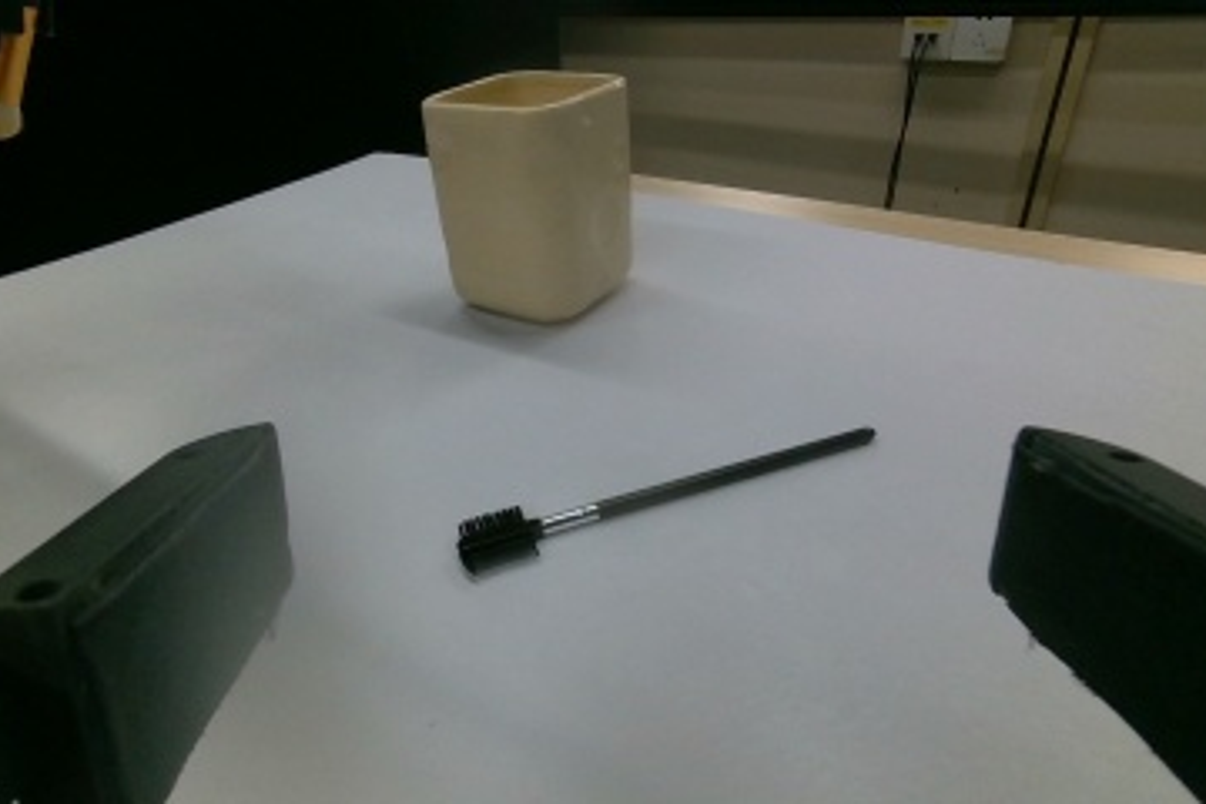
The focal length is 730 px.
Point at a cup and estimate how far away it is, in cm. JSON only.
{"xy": [527, 128], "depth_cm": 32.0}
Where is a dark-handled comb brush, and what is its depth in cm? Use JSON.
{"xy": [500, 534], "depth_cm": 24.8}
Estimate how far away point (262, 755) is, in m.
0.19
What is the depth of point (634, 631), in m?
0.21
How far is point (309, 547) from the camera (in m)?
0.26
